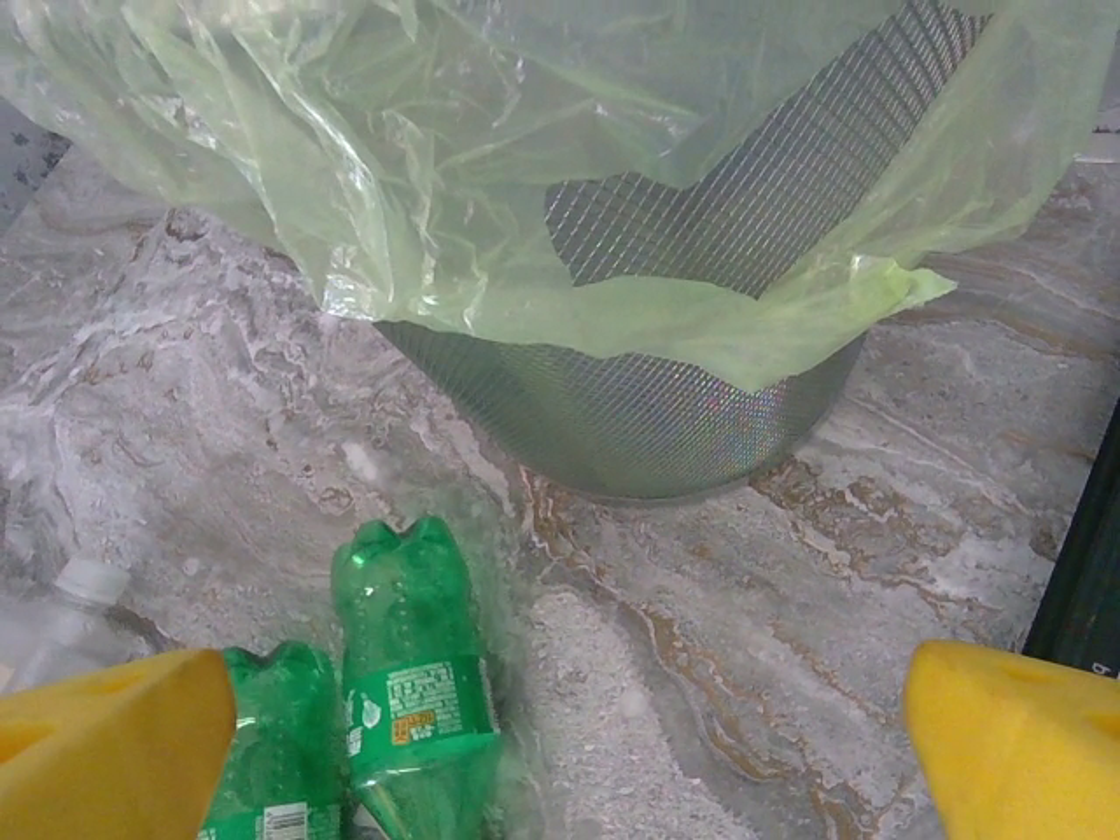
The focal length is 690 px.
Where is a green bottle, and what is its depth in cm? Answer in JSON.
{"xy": [417, 709], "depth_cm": 26.4}
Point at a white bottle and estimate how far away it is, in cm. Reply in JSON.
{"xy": [56, 634], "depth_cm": 39.2}
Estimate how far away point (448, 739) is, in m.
0.261
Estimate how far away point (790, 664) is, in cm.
29.1
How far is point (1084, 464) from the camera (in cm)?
29.5
